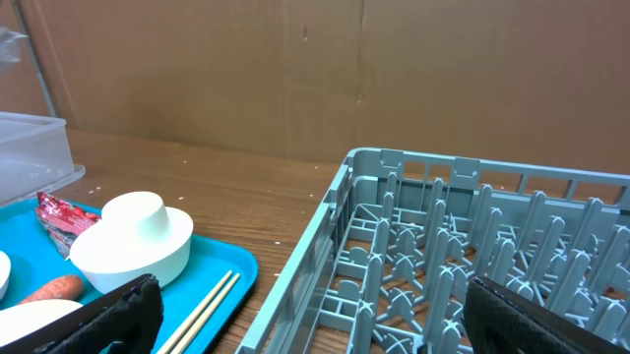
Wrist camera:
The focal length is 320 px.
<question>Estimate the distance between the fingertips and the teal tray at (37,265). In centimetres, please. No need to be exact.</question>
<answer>43 cm.</answer>
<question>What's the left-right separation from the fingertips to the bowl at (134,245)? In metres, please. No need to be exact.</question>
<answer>0.18 m left.</answer>
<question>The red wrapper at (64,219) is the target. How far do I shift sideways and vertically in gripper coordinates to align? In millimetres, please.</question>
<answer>319 mm left and 148 mm down.</answer>
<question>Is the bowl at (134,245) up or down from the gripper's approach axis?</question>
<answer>Down.</answer>
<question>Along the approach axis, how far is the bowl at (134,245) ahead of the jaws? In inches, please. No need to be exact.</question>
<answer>7 in.</answer>
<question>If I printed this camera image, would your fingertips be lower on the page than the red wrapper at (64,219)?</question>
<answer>Yes.</answer>
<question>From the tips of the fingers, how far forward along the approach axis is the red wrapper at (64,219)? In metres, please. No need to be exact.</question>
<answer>0.27 m.</answer>
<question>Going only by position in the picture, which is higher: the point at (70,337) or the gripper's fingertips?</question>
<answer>The gripper's fingertips.</answer>
